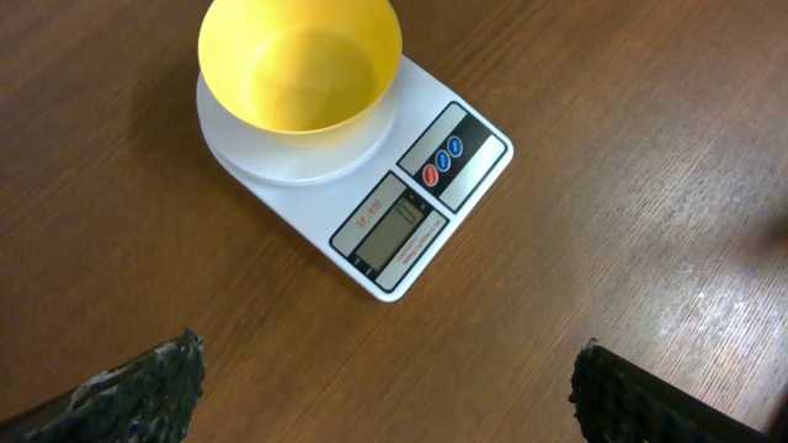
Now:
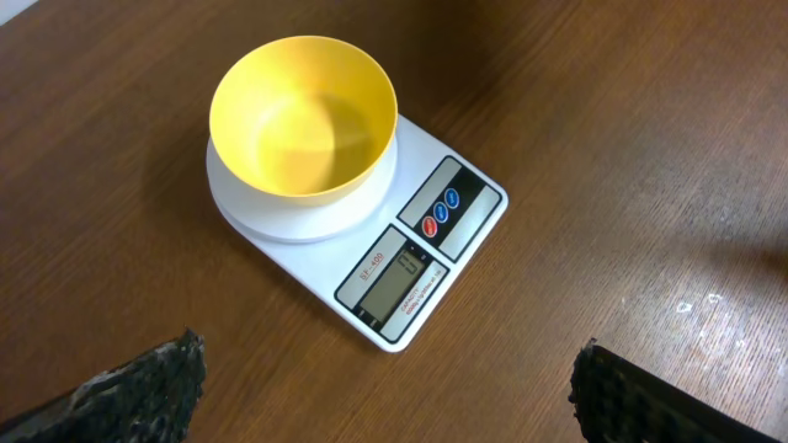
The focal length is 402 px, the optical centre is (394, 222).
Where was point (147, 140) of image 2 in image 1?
[133, 75]
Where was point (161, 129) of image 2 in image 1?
[149, 63]
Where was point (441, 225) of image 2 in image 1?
[442, 174]
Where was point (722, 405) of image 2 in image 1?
[713, 365]
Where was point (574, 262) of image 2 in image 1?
[577, 218]
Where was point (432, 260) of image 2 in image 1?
[432, 210]
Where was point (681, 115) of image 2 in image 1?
[701, 68]
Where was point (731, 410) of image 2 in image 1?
[723, 369]
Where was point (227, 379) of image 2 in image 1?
[218, 323]
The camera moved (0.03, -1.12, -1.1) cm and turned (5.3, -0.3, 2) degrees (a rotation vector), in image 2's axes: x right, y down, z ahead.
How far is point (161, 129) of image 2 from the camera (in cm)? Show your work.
Same point in image 1: (149, 63)
Lens distortion: small
Without the rotation = (149, 63) rotated by (-5.3, 0.3, -2) degrees = (155, 113)
Parallax in y = 113 - 129 = -16 px
Pixels from centre = 113 - 222 = -109 px
Depth = (focal length × move down - pixels from centre × move ahead) / parallax = (402 × (-1.12) - (-109) × (-1.1)) / (-16) = (-450.24 - 119.9) / (-16) = -570.14 / (-16) = 35.6 cm
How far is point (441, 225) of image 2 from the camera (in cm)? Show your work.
Same point in image 1: (442, 174)
Lens distortion: small
Without the rotation = (442, 174) rotated by (-5.3, 0.3, -2) degrees = (443, 210)
Parallax in y = 210 - 225 = -15 px
Pixels from centre = 210 - 222 = -12 px
Depth = (focal length × move down - pixels from centre × move ahead) / parallax = (402 × (-1.12) - (-12) × (-1.1)) / (-15) = (-450.24 - 13.2) / (-15) = -463.44 / (-15) = 30.9 cm
